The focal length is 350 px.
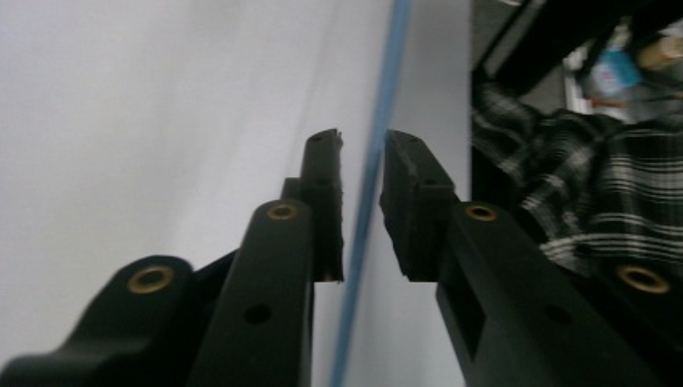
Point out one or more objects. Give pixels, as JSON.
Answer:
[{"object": "wire", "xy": [395, 49]}]

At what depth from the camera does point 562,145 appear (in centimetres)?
31.3

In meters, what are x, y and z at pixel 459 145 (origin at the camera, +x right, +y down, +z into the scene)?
(0.092, -0.037, 0.271)

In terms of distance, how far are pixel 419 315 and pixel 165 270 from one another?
0.647ft

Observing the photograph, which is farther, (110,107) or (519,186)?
(519,186)

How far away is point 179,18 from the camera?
0.238 m

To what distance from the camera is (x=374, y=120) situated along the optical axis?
0.843 feet

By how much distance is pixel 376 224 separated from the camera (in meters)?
0.236

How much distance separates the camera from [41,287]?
18.0cm

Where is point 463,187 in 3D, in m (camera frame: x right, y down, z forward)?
(0.091, -0.004, 0.262)

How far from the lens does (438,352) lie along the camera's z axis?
22.5 centimetres

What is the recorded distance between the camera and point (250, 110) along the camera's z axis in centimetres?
23.4

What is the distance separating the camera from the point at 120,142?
0.208 m

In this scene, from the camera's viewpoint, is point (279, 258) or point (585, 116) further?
point (585, 116)

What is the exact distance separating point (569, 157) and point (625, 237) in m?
0.078

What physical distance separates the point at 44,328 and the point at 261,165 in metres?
0.141

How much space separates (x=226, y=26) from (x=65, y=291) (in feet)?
0.628
